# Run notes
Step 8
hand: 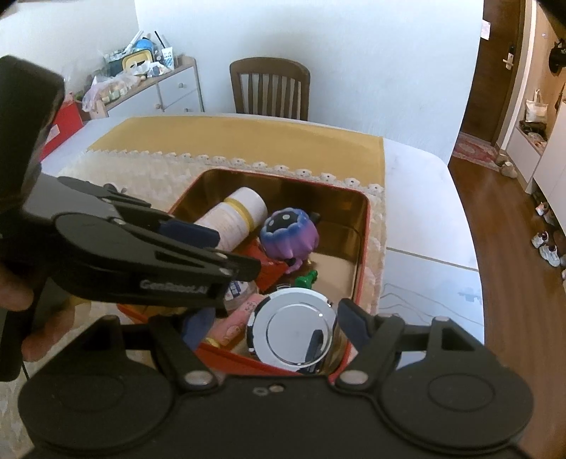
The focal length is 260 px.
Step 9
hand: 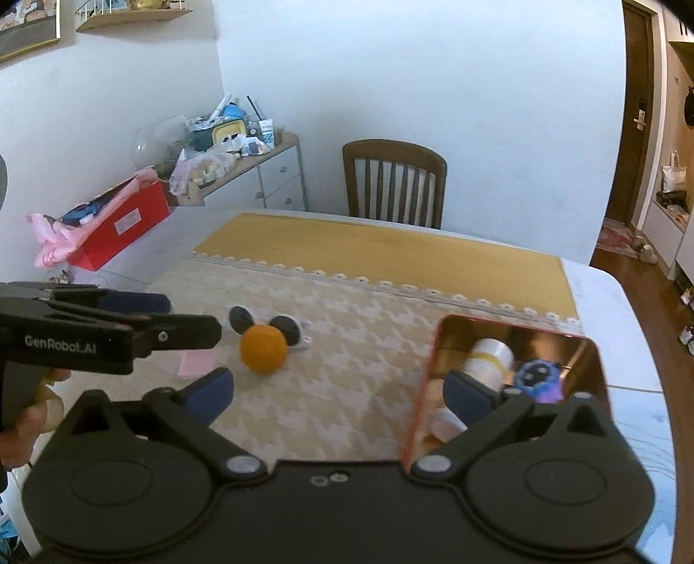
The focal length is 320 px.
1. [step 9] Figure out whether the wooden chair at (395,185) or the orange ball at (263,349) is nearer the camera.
Should be the orange ball.
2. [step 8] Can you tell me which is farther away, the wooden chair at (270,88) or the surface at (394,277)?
The wooden chair at (270,88) sits farther back.
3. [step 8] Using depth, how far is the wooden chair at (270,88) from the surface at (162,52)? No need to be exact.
Just about 54 cm.
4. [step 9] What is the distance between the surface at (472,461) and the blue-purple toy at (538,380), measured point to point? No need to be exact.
About 24 cm apart.
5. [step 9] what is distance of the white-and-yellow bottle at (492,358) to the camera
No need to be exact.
Around 27 cm.
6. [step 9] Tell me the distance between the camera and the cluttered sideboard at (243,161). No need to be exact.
It's roughly 103 cm from the lens.
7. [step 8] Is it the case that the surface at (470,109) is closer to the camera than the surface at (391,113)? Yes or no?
no
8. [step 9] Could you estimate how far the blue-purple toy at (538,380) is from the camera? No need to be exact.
It's about 24 cm away.
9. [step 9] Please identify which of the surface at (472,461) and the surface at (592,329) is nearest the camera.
Closer: the surface at (472,461)
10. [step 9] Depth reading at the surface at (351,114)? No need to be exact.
108 cm or so.
